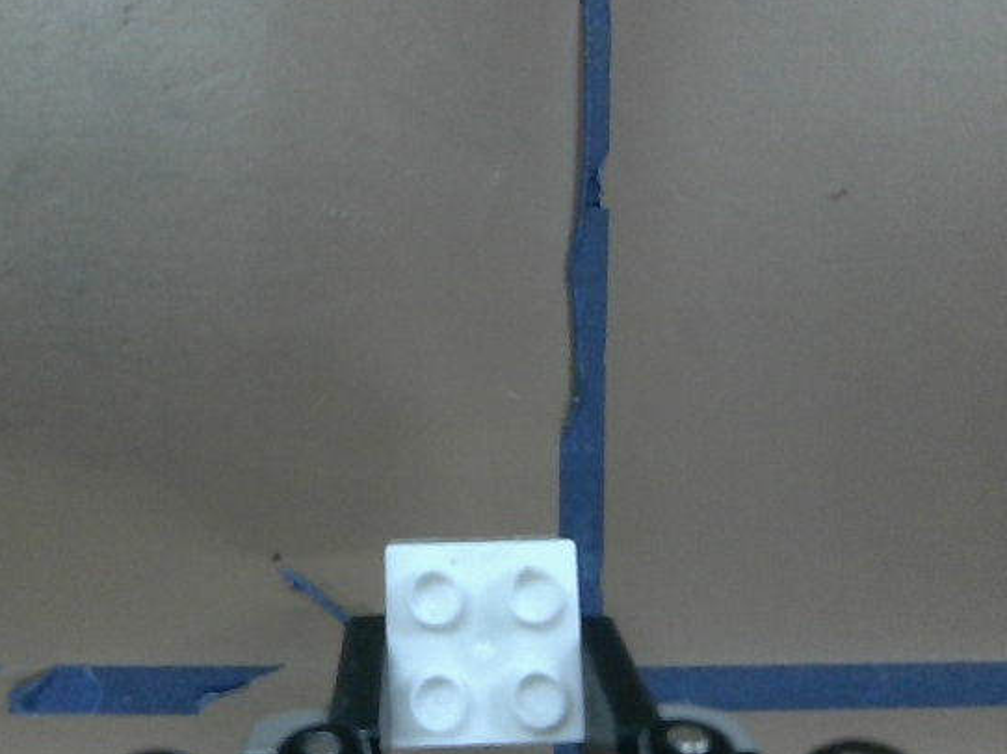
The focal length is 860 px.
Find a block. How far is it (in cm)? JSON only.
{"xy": [483, 619], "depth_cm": 14.0}
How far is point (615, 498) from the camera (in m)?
0.189
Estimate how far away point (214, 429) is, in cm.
18.4
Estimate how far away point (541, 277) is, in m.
0.191
